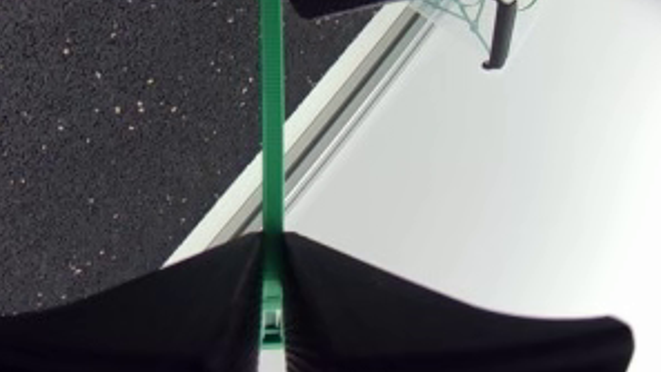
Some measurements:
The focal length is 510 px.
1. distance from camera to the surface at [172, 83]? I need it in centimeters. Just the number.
36.9
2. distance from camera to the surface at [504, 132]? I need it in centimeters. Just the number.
63.6
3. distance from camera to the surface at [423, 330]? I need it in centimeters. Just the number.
5.3
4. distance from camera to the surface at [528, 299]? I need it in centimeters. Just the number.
56.6
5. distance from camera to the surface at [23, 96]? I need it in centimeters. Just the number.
26.4
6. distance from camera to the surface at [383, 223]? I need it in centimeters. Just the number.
63.0
